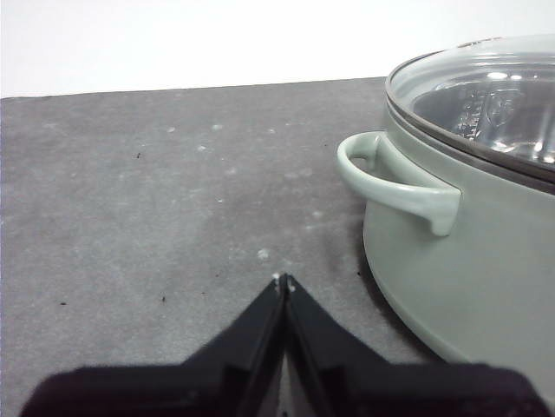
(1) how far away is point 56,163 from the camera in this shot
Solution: 48.1 centimetres from the camera.
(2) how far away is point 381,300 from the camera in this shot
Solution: 28.2 centimetres from the camera.
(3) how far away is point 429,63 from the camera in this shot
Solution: 29.0 centimetres from the camera.
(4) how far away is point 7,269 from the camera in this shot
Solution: 32.2 centimetres from the camera.
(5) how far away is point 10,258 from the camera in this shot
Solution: 33.4 centimetres from the camera.
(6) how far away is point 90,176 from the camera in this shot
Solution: 45.0 centimetres from the camera.
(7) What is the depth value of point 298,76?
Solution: Its depth is about 74.2 centimetres.
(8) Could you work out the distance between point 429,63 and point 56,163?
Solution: Roughly 43.0 centimetres.
